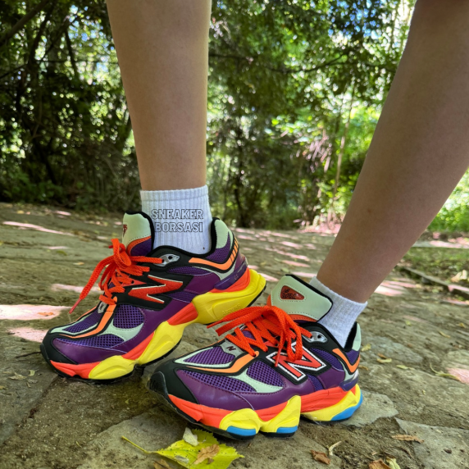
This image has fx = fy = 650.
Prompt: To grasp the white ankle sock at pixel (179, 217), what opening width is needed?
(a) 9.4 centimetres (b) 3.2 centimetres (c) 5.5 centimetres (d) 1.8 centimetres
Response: a

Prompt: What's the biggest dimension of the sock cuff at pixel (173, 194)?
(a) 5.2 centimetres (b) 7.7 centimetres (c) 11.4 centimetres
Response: b

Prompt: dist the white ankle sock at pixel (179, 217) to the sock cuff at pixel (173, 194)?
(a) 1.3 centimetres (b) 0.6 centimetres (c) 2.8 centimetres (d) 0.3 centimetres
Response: c

